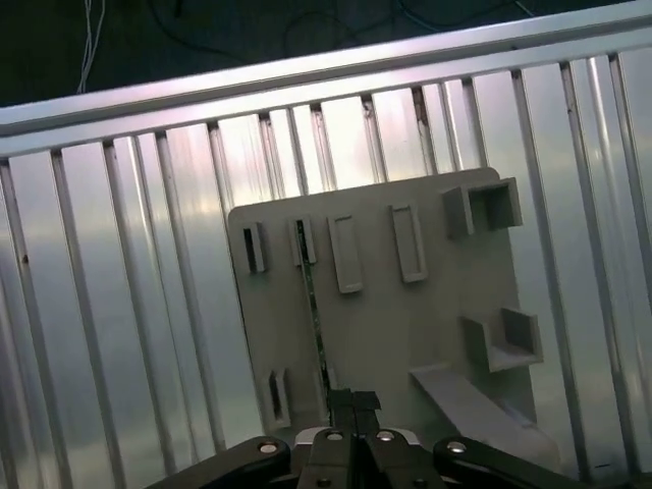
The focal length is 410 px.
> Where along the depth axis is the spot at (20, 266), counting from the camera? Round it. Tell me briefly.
0.30m or so.
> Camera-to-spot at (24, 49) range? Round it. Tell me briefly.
Roughly 1.15m.
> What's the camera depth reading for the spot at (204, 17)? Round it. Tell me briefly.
Somewhere near 1.15m.
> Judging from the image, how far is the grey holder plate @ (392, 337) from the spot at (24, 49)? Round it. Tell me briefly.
Estimated: 1.40m.
